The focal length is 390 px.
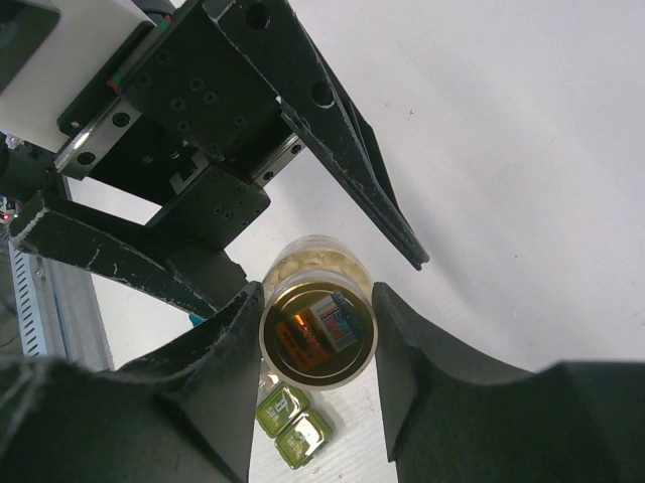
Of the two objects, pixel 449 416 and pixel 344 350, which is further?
pixel 344 350

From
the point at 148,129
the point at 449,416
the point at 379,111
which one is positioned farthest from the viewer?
the point at 379,111

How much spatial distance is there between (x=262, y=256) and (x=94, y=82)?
276 mm

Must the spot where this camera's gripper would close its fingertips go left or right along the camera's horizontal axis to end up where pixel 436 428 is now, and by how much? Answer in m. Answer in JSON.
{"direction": "right", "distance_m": 0.021}

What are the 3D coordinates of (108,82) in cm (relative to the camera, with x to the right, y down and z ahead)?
(-7.3, -5.5, 13.1)

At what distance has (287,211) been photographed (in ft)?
1.32

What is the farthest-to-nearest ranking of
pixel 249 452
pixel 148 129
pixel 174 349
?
pixel 148 129, pixel 249 452, pixel 174 349

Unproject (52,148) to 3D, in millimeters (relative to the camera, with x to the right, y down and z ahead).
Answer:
(-98, -35, 141)

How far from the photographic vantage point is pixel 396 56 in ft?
1.35

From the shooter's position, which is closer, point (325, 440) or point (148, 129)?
point (148, 129)

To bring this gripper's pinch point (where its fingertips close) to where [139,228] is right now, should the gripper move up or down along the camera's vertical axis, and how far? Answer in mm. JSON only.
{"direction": "up", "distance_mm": 24}

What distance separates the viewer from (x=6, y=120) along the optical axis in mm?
127

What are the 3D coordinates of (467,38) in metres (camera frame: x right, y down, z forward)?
(0.143, -0.206, 0.388)

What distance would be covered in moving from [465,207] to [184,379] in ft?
1.05

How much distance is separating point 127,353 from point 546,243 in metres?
0.42

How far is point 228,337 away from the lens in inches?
3.56

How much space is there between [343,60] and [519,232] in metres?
0.26

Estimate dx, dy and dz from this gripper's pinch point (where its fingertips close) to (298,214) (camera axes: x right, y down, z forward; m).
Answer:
(-0.024, -0.047, 0.248)

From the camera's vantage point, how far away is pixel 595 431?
1.33 inches

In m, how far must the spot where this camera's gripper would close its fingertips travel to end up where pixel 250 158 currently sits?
0.08

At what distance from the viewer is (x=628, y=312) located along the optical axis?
0.28m

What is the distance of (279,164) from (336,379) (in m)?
0.11

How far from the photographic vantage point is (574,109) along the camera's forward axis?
0.33m

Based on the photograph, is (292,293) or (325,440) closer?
(292,293)

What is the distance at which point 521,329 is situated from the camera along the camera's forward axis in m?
0.30

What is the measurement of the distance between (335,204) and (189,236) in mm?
217

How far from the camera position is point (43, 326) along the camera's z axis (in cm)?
47.9
